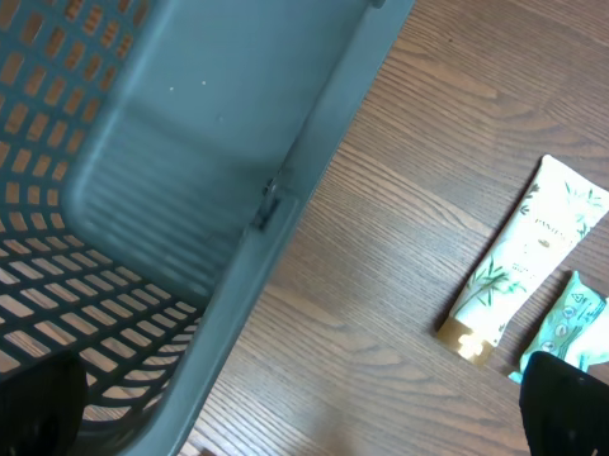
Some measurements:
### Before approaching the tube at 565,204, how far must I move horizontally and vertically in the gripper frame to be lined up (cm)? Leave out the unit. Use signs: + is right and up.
(25.1, -7.6)

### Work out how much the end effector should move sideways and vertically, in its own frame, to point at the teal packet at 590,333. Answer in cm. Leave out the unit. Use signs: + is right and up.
(25.7, -16.7)

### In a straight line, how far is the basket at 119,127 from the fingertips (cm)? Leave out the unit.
41.5

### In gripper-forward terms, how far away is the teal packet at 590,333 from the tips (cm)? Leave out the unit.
21.1

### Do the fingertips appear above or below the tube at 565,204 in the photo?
below

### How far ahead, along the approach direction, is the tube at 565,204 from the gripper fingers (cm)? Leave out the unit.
28.5

